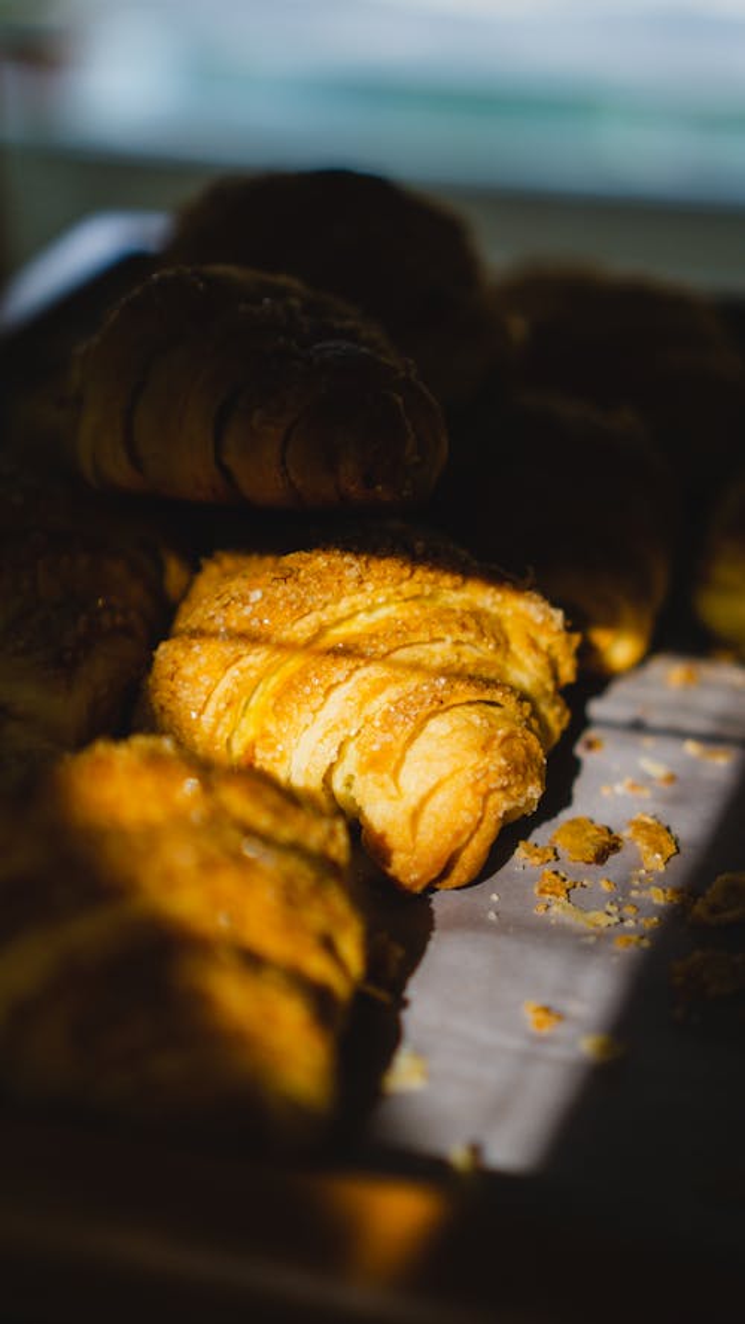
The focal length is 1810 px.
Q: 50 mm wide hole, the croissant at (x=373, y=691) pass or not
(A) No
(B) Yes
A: (A) No
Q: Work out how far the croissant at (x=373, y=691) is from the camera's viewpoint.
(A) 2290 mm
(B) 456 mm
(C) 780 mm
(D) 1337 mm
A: (B) 456 mm
